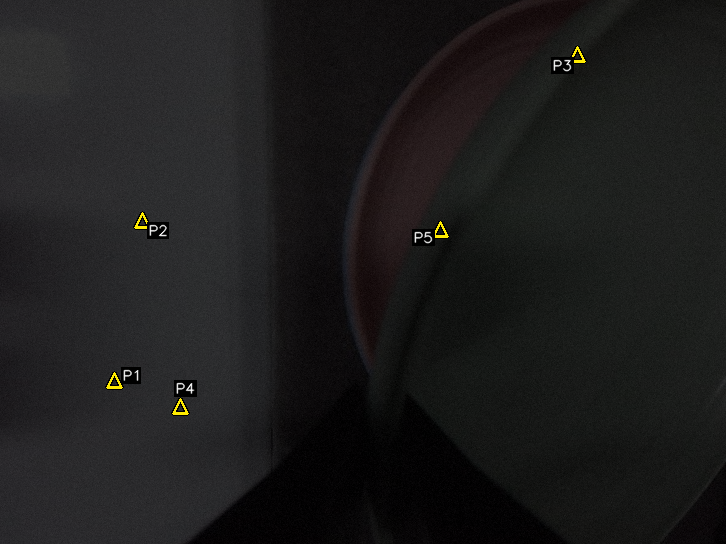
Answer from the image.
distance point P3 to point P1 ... 20.5cm
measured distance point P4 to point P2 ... 7.8cm
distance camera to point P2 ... 21.8cm
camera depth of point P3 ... 9.2cm
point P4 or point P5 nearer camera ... Point P5
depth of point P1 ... 22.3cm
